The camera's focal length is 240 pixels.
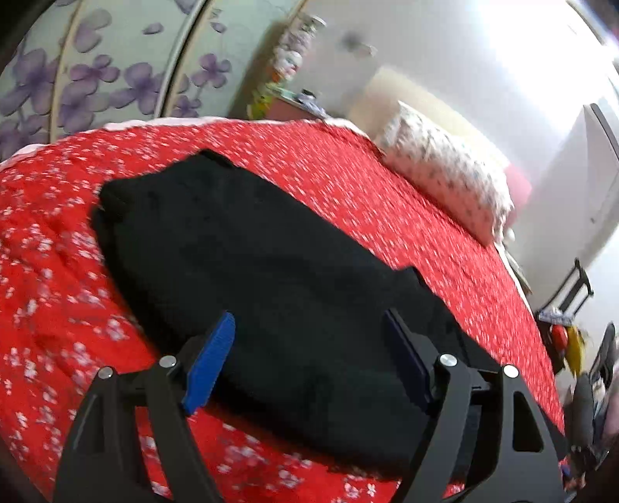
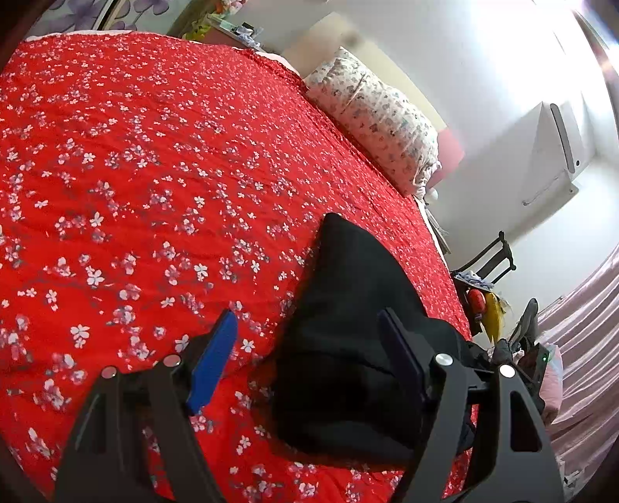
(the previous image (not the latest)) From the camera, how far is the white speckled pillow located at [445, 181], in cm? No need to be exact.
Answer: 94cm
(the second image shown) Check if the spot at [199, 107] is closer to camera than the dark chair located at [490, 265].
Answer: yes
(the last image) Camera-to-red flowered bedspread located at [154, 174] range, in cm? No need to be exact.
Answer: 16cm
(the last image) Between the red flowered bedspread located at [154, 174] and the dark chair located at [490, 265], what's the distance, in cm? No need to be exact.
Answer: 229cm
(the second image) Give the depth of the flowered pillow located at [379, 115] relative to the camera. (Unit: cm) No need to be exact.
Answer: 91cm
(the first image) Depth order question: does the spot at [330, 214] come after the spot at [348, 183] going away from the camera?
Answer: no
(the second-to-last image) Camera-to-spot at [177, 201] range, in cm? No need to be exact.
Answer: 19cm
